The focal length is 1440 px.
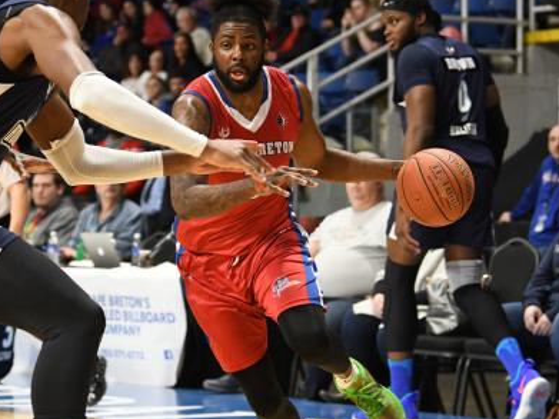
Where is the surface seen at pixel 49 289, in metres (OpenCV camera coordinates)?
(-0.64, 0.22, 3.98)

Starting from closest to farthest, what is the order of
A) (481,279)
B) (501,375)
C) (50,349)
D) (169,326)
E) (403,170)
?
(50,349), (403,170), (481,279), (169,326), (501,375)

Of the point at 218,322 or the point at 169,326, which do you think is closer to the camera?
the point at 218,322

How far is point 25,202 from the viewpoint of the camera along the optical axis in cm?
908

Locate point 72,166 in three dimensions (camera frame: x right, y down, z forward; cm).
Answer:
(-65, -14, 452)

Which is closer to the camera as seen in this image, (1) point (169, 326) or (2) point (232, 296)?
(2) point (232, 296)

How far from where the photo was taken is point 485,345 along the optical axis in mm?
7904

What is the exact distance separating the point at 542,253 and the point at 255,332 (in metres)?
3.79

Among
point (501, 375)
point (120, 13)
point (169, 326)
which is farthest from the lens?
point (120, 13)

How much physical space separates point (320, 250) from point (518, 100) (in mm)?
4448

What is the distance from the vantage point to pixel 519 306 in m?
8.10

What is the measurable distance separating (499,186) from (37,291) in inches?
321

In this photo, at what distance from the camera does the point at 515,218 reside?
426 inches

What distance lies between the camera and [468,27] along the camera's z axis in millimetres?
13819

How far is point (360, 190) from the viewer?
9283mm

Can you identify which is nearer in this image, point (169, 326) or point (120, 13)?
point (169, 326)

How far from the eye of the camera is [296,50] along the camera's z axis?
1427cm

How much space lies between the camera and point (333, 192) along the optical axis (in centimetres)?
1241

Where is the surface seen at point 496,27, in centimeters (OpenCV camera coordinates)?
(209, -175, 1400)

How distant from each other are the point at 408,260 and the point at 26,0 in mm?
3614

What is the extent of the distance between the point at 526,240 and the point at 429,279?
80 centimetres

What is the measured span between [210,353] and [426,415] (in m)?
1.99

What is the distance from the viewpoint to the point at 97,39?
17751mm
